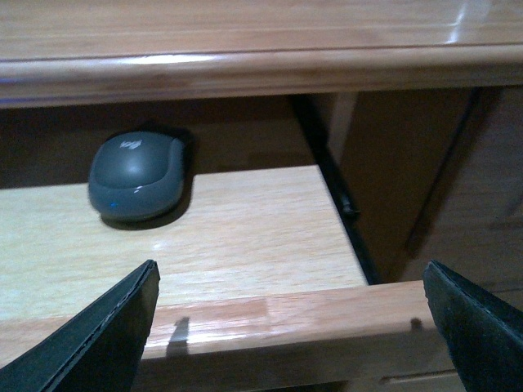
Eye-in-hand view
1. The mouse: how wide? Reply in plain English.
It measures about 5 centimetres.
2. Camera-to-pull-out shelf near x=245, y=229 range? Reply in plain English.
About 19 centimetres from the camera.
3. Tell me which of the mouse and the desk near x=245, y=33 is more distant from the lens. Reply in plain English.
I think the desk.
